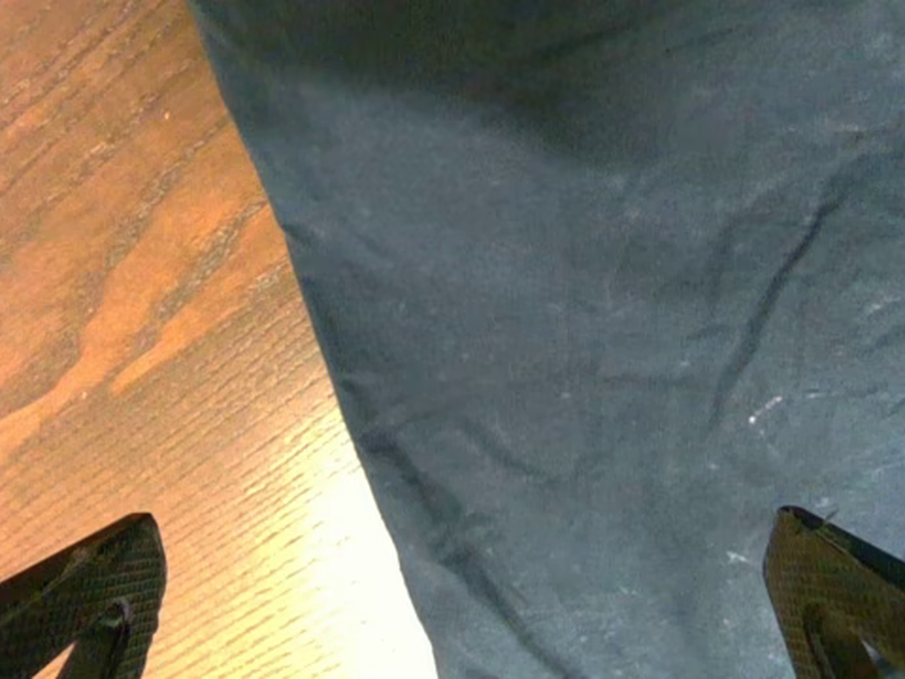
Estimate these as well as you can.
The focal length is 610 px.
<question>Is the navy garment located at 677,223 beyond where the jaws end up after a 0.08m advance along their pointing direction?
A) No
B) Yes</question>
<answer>B</answer>
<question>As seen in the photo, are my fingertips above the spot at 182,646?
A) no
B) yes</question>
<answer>B</answer>
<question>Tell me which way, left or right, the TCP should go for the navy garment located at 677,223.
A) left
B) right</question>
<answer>B</answer>
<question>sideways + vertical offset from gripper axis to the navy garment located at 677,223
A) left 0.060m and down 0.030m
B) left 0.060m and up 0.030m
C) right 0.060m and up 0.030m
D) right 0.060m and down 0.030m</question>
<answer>C</answer>
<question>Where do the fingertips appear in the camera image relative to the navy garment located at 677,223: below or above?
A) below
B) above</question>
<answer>A</answer>
